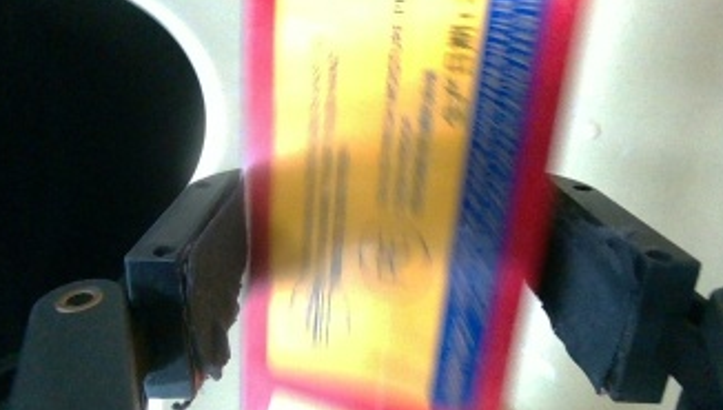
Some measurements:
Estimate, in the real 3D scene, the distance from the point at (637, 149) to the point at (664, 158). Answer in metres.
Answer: 0.010
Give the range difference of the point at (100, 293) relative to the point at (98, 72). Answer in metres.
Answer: -0.148
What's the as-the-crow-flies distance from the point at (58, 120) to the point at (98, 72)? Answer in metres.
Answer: 0.031
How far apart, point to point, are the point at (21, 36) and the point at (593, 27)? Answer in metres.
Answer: 0.256
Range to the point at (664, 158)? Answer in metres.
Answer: 0.193
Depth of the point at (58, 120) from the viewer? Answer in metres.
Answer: 0.219
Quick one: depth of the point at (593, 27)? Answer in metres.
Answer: 0.205
